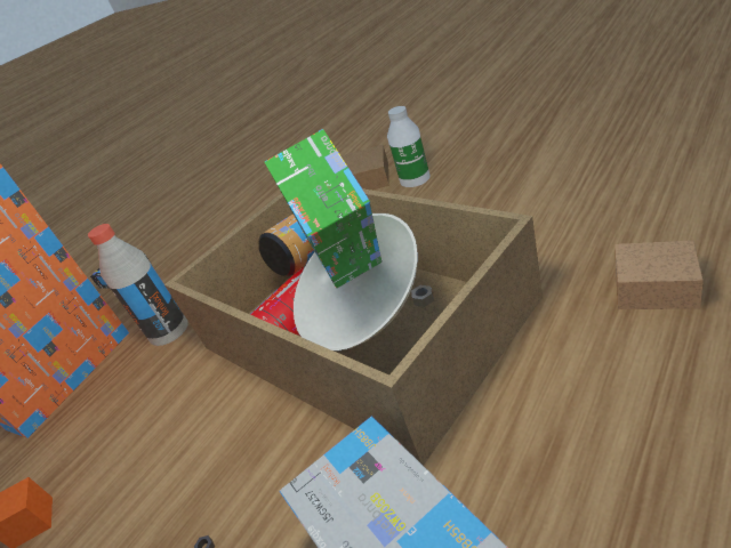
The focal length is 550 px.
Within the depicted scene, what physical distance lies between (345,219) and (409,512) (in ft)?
0.826

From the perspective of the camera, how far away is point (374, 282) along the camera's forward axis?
66.0 cm

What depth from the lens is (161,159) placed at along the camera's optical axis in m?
1.464

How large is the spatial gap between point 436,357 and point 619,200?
428 mm

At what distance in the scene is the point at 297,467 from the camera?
22.73 inches

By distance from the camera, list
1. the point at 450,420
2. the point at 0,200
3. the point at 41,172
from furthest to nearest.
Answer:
the point at 41,172
the point at 0,200
the point at 450,420

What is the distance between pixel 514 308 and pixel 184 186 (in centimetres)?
91.0

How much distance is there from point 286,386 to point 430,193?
43.8 cm

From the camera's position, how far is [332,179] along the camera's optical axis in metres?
0.509

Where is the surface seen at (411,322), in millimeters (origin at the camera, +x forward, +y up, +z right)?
(694, -61, 58)

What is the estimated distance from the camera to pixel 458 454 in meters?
0.535

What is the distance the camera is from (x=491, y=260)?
558 millimetres

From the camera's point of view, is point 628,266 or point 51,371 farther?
point 51,371

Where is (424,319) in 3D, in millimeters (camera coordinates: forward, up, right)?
(693, -57, 74)

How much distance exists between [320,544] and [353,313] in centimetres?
28.4

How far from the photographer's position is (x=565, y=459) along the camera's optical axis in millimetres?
500

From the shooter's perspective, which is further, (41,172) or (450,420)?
(41,172)

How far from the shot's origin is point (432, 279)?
74.9cm

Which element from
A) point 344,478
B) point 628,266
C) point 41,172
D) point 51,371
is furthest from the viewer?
point 41,172

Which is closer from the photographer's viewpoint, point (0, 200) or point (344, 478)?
point (344, 478)

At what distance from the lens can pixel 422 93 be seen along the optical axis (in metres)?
1.298

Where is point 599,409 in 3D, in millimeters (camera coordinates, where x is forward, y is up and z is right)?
(530, -130, 225)

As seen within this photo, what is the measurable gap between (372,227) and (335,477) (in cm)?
23.9
